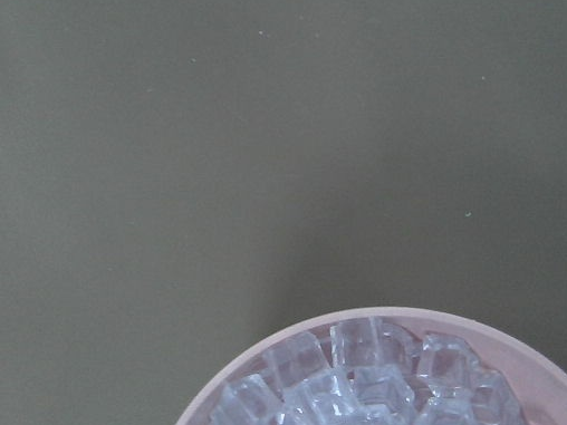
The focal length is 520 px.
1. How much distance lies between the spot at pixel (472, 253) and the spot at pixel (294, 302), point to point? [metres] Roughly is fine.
0.11 m or so.
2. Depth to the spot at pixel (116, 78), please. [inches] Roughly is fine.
12 in.
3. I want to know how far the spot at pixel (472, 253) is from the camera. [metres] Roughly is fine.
Approximately 0.29 m.
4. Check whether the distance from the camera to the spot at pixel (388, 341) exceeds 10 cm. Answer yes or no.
Yes.
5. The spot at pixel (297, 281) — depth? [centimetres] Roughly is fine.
The spot at pixel (297, 281) sits about 30 cm away.
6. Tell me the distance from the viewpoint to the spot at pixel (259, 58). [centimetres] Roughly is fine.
I'd estimate 31 cm.
